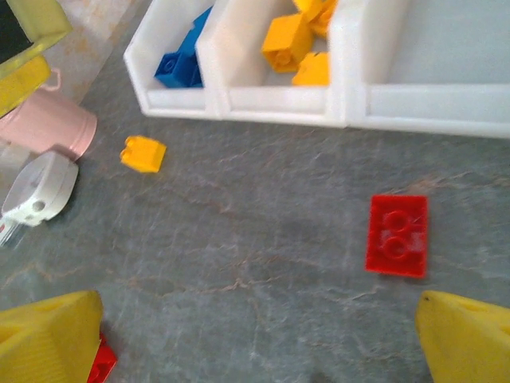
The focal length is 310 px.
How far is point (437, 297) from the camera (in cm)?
8.4
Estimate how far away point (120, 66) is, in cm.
50.0
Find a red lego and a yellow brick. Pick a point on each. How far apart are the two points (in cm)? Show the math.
Red lego: at (397, 230), depth ≈ 18.5 cm
Yellow brick: at (289, 39), depth ≈ 27.3 cm
Difference across the image ≈ 16.6 cm
Depth difference = 27.3 - 18.5 = 8.8 cm
Total distance = sqrt(difference across the image^2 + depth difference^2) = sqrt(16.6^2 + 8.8^2) = 18.8 cm
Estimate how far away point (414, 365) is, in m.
0.174
